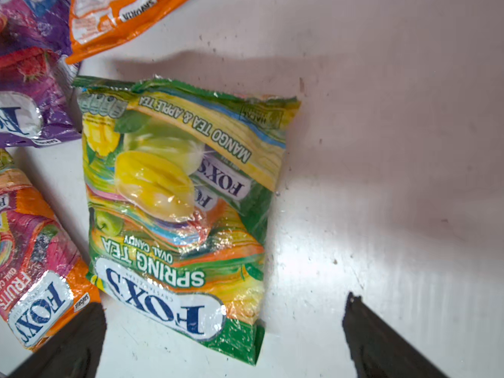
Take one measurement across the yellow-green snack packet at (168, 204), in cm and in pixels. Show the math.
Physical size ≈ 14.0 cm
Opposite edges: (151, 317), (187, 85)
Size in pixels = √((187 - 151)² + (317 - 85)²) = 235 px
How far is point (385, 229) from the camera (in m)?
0.127
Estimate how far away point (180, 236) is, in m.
0.142
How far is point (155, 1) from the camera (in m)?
0.124
